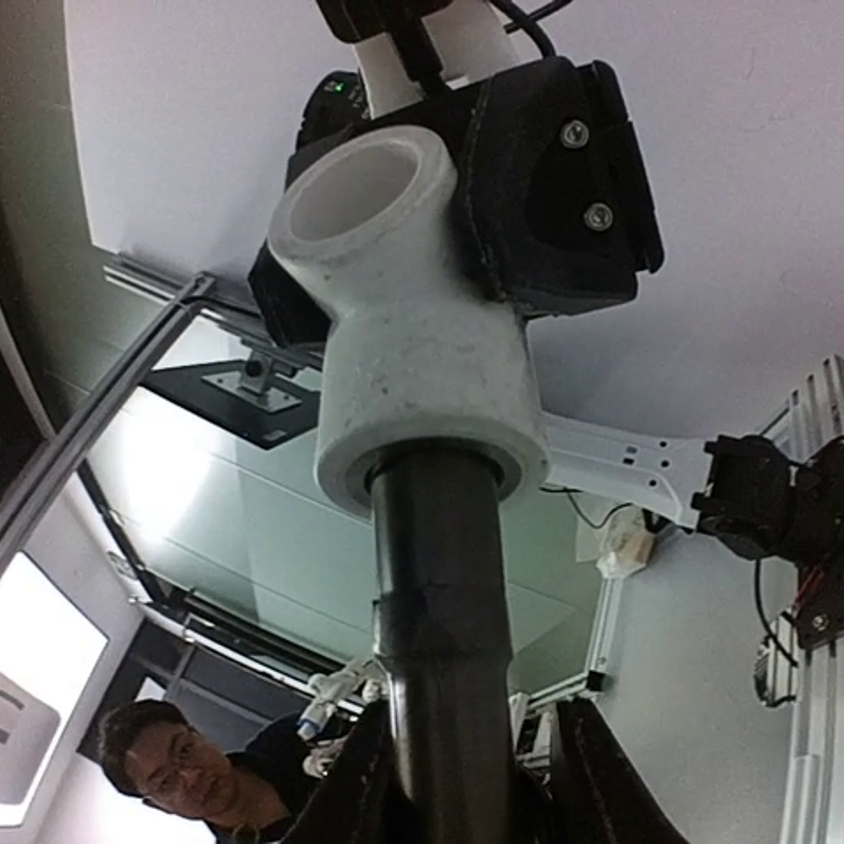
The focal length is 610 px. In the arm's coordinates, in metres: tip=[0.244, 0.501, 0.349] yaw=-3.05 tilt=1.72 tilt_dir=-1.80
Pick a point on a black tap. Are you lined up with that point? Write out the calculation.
Black tap: at (440, 616)
Where the gripper would land, going straight down: right of the image
Gap right in the image ~ 0.023 m (as if seen from straight overhead; perspective puts the point's pixel left of the landing spot)
Gap up in the image ~ -0.018 m
Image right, in the arm's axes = (cos(yaw), sin(yaw)) = (cos(-3.05), sin(-3.05)) = (-0.996, -0.091)
Image up, in the arm's axes = (-sin(yaw), cos(yaw)) = (0.091, -0.996)
Move = gap right * image right + gap up * image up = 0.023 * (-0.996, -0.091) + (-0.018) * (0.091, -0.996) = (-0.025, 0.016) m
New position = tip + move = (0.244, 0.501) + (-0.025, 0.016) = (0.219, 0.517) m
Distance to move = sqrt((-0.025)**2 + 0.016**2) = 0.030 m
Lined up (within 0.02 m)? 0.030 >= 0.02, so no
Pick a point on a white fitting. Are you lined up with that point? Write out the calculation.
White fitting: at (421, 336)
Where the gripper would land, going straight down: right of the image
Gap right in the image ~ 0.054 m (as if seen from straight overhead; perspective puts the point's pixel left of the landing spot)
Gap up in the image ~ 0.003 m
Image right, in the arm's axes = (cos(yaw), sin(yaw)) = (cos(-3.05), sin(-3.05)) = (-0.996, -0.091)
Image up, in the arm's axes = (-sin(yaw), cos(yaw)) = (0.091, -0.996)
Move = gap right * image right + gap up * image up = 0.054 * (-0.996, -0.091) + 0.003 * (0.091, -0.996) = (-0.054, -0.008) m
New position = tip + move = (0.244, 0.501) + (-0.054, -0.008) = (0.190, 0.493) m
Distance to move = sqrt((-0.054)**2 + (-0.008)**2) = 0.055 m
Lined up (within 0.02 m)? 0.055 >= 0.02, so no
